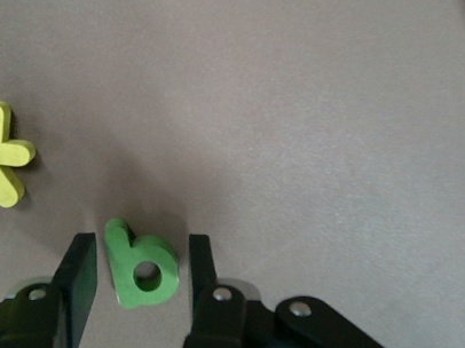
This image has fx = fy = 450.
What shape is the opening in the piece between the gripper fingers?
The opening is round.
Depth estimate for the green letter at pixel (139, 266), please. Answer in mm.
Close to 164 mm.
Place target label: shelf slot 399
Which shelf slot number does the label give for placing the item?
The label gives shelf slot 399.
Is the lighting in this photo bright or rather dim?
The lighting is rather dim and soft, with faint shadows on the surface.
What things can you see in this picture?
I can see a green letter, part of a yellow piece, and two black gripper fingers on a plain greyish surface.
